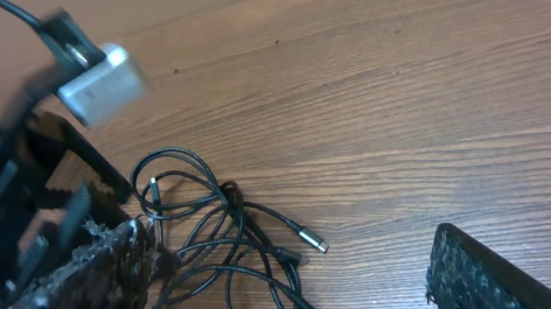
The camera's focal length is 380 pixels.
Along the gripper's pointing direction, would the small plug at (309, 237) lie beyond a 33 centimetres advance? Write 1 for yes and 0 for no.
0
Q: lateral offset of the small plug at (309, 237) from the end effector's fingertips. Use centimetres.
1.0 centimetres right
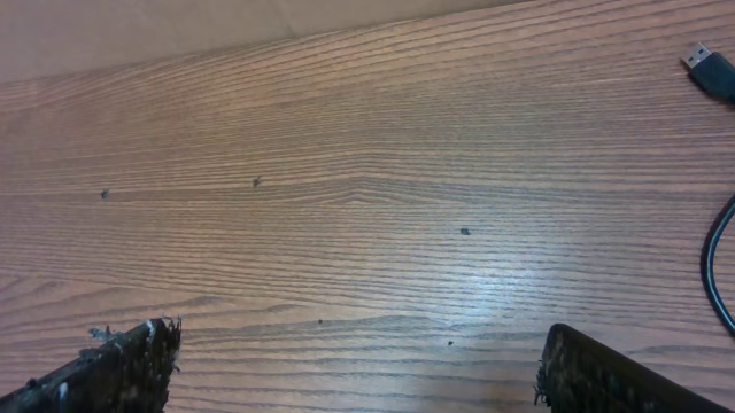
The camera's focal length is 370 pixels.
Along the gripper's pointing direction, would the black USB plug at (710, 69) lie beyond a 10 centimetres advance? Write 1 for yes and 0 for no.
1
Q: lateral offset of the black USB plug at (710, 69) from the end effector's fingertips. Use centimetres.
22.2 centimetres right
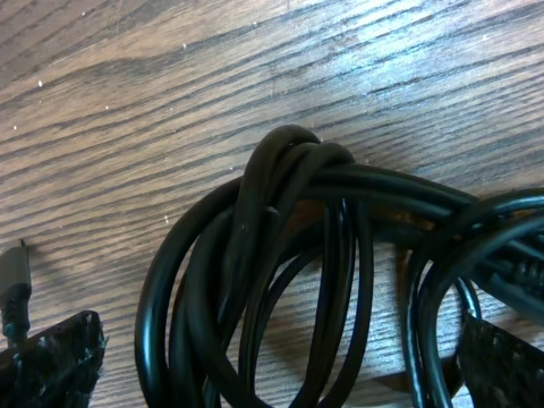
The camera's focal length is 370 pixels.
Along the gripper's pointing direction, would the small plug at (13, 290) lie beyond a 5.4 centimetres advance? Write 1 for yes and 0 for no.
0
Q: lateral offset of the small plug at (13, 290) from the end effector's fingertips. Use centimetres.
9.4 centimetres left
